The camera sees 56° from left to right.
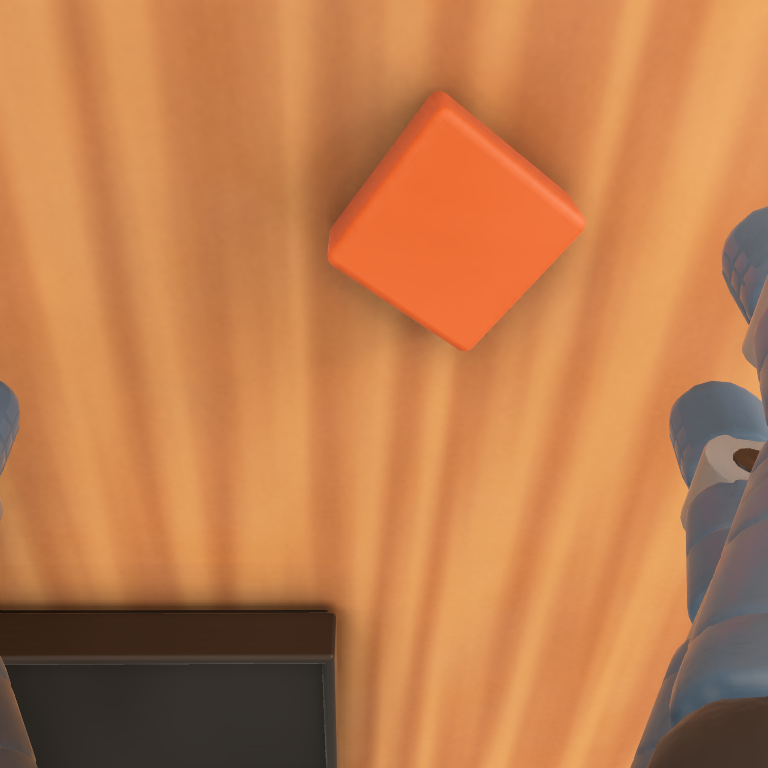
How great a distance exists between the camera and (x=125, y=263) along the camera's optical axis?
0.690ft

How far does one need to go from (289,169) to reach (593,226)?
0.289 ft

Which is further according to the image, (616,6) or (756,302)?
(616,6)

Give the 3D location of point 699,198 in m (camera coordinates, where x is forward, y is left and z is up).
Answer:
(0.203, -0.090, 0.053)

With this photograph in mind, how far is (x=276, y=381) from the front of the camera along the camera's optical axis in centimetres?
23.5

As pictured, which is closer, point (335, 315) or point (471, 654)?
point (335, 315)

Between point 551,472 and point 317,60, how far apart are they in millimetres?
158

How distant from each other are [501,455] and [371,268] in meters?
0.097

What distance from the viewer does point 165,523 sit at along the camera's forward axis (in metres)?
0.269

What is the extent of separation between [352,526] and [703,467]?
167 millimetres

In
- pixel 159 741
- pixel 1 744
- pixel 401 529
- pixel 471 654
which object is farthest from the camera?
pixel 159 741

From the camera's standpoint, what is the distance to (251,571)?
28.5 centimetres

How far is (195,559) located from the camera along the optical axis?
0.281 metres

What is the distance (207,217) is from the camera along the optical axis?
0.666ft

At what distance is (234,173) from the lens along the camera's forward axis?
196mm

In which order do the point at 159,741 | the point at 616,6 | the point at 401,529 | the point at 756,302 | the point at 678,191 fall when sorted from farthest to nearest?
the point at 159,741 → the point at 401,529 → the point at 678,191 → the point at 616,6 → the point at 756,302

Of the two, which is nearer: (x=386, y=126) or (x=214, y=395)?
(x=386, y=126)

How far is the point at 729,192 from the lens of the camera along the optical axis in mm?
202

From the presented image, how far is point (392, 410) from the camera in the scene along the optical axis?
242mm

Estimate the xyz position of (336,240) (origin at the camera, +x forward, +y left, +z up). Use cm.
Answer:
(18.8, 1.2, 3.8)

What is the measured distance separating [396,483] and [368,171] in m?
0.115

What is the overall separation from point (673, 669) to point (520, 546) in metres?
0.187

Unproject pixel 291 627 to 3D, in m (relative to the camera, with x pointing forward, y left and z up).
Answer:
(0.286, 0.037, -0.097)
